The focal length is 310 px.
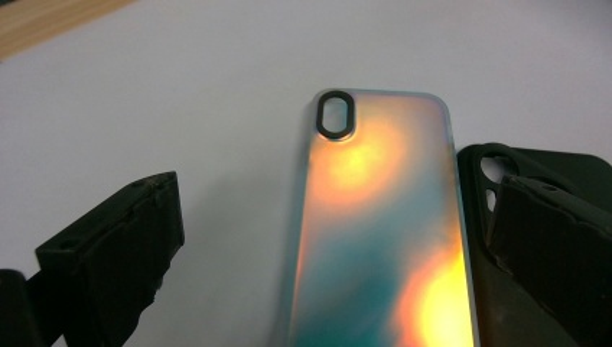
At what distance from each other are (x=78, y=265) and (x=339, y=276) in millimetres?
100

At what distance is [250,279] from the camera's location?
5.48 inches

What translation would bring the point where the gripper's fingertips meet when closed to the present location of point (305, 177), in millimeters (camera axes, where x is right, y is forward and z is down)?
(-10, 46, -6)

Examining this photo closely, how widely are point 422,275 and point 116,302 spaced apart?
0.113 metres

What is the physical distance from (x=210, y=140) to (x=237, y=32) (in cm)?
8.7

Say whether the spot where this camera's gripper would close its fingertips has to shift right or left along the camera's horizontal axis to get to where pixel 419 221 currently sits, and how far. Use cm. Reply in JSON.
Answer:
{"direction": "right", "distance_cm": 4.2}

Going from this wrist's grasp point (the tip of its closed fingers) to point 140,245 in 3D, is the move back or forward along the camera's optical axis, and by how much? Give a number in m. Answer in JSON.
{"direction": "back", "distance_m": 0.043}

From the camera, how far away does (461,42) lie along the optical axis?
0.683 ft

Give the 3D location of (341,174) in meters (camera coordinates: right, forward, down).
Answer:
(0.017, 0.156, 0.000)

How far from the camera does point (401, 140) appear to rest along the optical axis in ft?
0.544

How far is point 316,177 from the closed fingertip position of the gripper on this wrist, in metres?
0.043

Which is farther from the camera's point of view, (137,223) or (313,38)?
(313,38)

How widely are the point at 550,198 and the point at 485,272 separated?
70 millimetres

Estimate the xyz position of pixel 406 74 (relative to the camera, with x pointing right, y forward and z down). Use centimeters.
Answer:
(6.2, 19.5, -6.2)

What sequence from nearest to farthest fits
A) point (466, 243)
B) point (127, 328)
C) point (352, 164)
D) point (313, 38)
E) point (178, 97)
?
point (127, 328) < point (466, 243) < point (352, 164) < point (178, 97) < point (313, 38)

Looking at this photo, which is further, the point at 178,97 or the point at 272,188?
the point at 178,97

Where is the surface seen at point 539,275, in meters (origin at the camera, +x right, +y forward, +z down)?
(0.056, 0.075, 0.024)

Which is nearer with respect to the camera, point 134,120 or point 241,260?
point 241,260

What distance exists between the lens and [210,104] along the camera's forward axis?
18.4 cm

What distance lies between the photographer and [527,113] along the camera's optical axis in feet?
0.595

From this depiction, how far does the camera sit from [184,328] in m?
0.130

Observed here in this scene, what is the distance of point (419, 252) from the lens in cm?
13.7

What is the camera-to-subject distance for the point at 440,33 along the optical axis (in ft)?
0.695

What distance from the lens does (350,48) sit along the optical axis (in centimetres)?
20.5

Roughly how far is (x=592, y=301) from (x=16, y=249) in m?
0.209

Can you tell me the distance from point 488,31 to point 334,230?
18.1 centimetres

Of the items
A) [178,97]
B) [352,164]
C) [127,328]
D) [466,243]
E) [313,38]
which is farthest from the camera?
[313,38]
